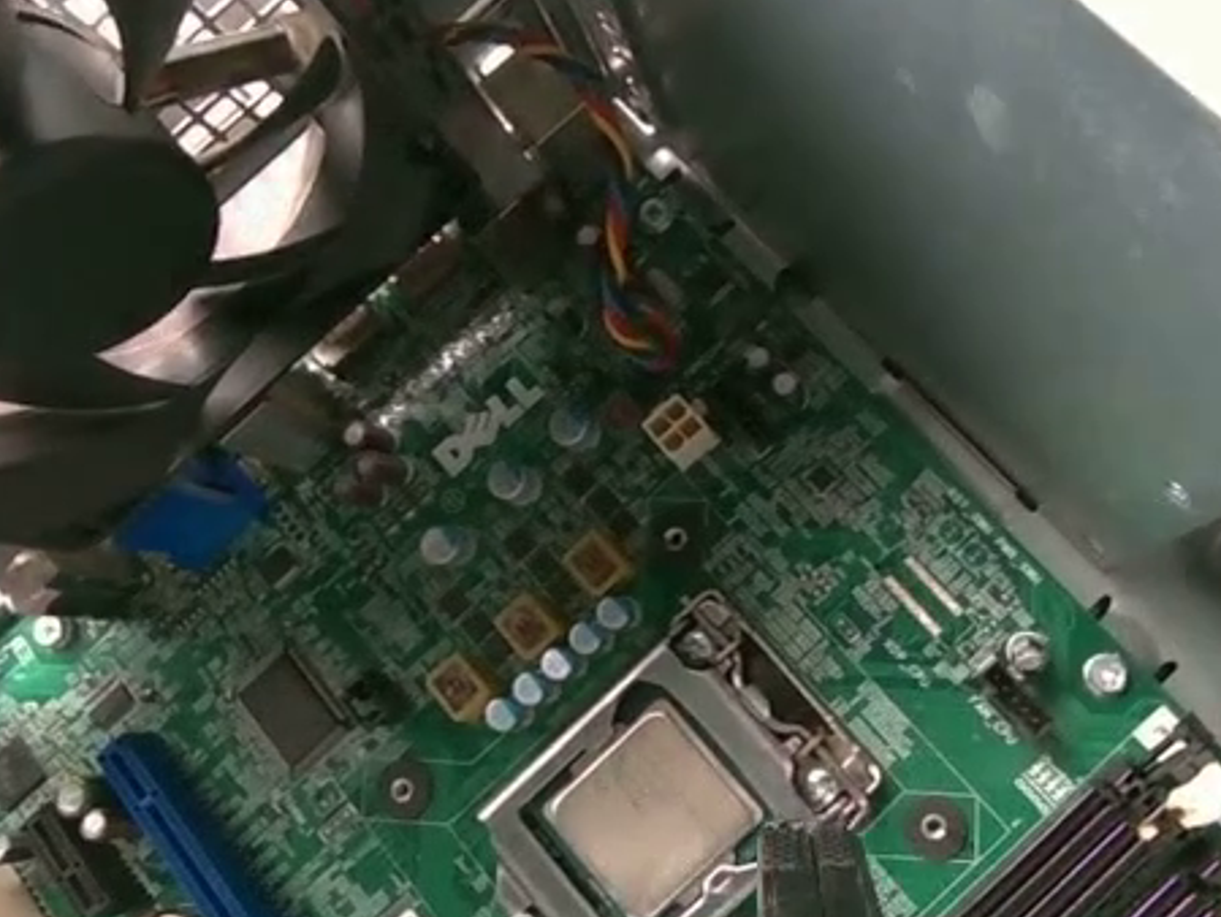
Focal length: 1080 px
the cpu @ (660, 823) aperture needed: 3 cm.
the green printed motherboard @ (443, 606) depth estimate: 22 cm.
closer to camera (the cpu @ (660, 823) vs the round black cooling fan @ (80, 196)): The round black cooling fan.
